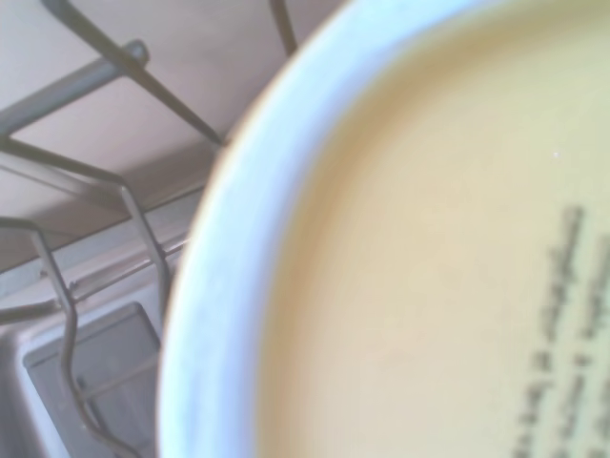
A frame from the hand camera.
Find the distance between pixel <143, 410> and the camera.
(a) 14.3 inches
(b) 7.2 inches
a
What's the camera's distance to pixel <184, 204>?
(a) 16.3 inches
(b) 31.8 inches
a
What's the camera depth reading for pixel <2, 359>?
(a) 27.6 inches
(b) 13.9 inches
b
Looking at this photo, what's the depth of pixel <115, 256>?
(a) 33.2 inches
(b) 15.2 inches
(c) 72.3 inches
b
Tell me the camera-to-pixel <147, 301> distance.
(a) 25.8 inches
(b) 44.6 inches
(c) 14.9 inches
c
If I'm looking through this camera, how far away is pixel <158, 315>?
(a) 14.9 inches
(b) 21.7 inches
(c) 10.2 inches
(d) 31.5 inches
a
